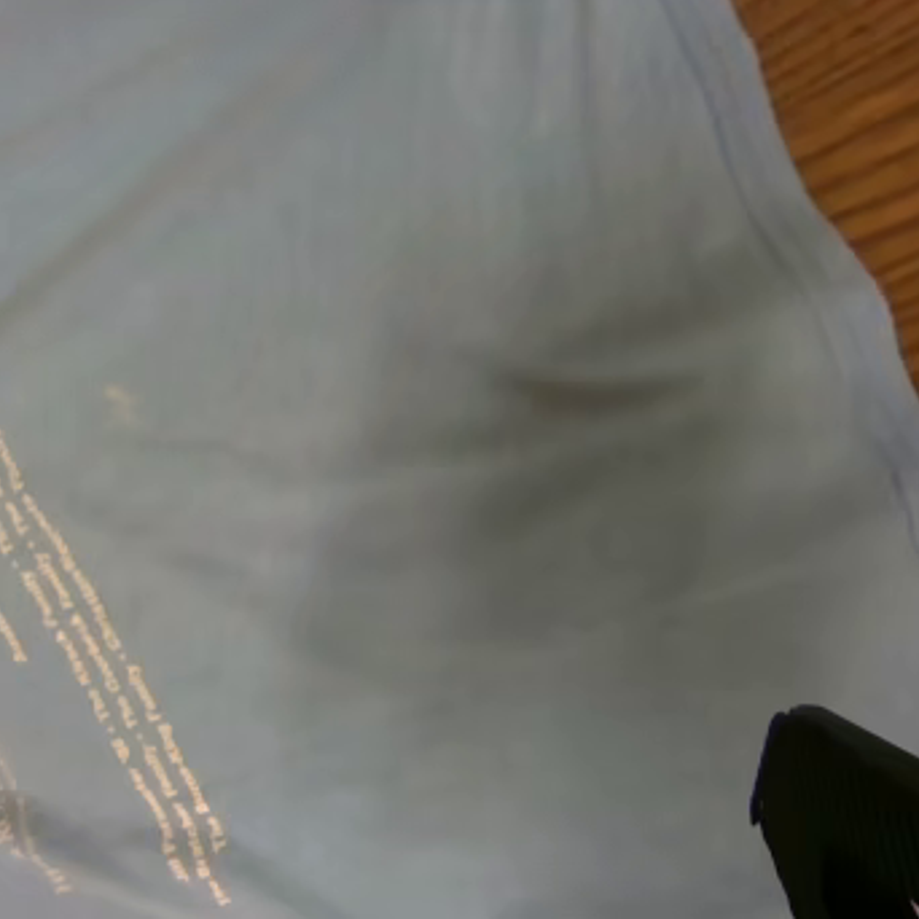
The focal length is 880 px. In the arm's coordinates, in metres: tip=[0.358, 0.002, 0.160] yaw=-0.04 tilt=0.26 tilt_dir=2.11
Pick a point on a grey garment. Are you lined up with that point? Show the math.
Grey garment: pixel (202, 369)
Spot straight below the gripper: (439, 434)
Error right in the picture ≈ -0.072 m
Error up in the picture ≈ 0.017 m
Picture right, in the arm's axes = (cos(yaw), sin(yaw)) = (cos(-0.04), sin(-0.04)) = (0.999, -0.040)
Picture up, in the arm's axes = (-sin(yaw), cos(yaw)) = (0.040, 0.999)
Move = error right * picture right + error up * picture up = -0.072 * (0.999, -0.040) + 0.017 * (0.040, 0.999) = (-0.071, 0.020) m
Goal = tip + move = (0.358, 0.002) + (-0.071, 0.020) = (0.287, 0.022) m
Length of the move = sqrt((-0.071)^2 + 0.020^2) = 0.074 m
Lined up (within 0.02 m)? 0.074 >= 0.02, so no
